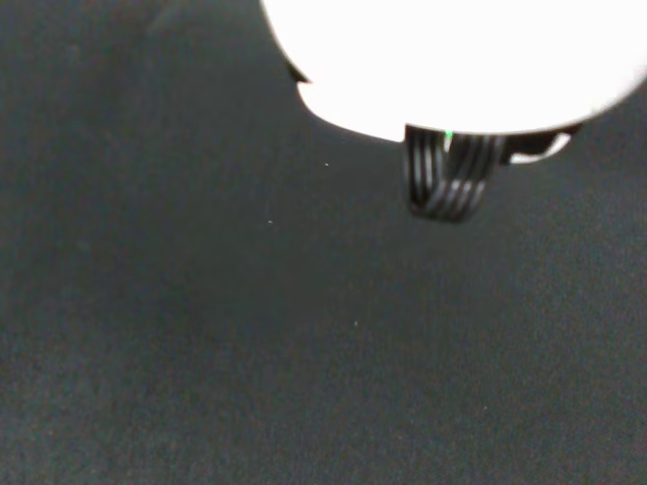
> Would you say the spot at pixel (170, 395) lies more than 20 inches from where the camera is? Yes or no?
No.
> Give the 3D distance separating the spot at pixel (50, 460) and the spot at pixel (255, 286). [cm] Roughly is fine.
About 8 centimetres.
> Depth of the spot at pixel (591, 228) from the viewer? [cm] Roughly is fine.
About 21 centimetres.
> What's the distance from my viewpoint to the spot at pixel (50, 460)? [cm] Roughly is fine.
About 19 centimetres.
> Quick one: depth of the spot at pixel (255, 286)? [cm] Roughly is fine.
About 21 centimetres.
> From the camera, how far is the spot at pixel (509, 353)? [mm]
About 203 millimetres.
